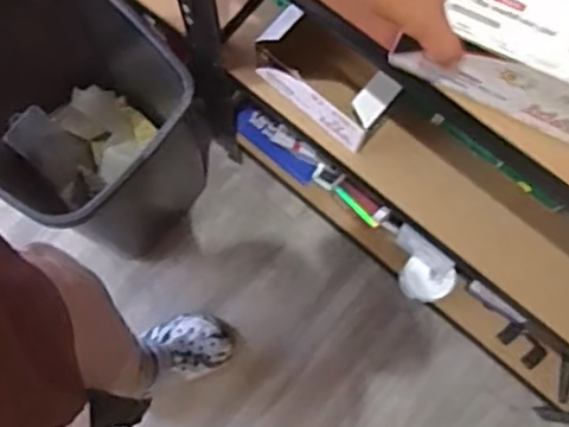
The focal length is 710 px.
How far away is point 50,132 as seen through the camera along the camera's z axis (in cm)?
135.8

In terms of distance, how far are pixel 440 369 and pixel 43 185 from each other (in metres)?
0.821

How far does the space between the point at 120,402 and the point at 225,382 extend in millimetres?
727

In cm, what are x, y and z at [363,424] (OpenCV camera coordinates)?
(14.1, 38.0, 132.8)

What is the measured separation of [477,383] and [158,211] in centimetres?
66.6

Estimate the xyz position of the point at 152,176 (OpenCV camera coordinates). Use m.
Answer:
(-0.255, -0.072, 1.359)

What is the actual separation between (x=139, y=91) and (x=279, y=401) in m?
0.648

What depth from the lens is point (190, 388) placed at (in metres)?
1.329

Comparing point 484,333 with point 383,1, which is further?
point 484,333

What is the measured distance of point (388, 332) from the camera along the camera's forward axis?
134.3 cm

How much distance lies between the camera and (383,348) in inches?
52.85

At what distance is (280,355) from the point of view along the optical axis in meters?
1.341

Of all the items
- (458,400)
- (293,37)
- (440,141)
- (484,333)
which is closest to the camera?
(293,37)

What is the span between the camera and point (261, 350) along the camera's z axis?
134.3 centimetres

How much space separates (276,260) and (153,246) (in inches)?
9.38

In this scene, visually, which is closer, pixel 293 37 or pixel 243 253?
pixel 293 37

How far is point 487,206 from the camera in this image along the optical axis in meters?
0.927

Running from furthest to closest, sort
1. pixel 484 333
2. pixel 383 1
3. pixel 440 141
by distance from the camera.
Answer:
pixel 484 333 → pixel 440 141 → pixel 383 1

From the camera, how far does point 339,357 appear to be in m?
1.341

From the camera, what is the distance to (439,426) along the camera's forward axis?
1.327 m

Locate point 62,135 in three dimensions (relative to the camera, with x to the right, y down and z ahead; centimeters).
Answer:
(-43.6, -15.2, 136.9)

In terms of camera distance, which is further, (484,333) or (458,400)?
(458,400)

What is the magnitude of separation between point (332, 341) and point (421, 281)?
255 mm
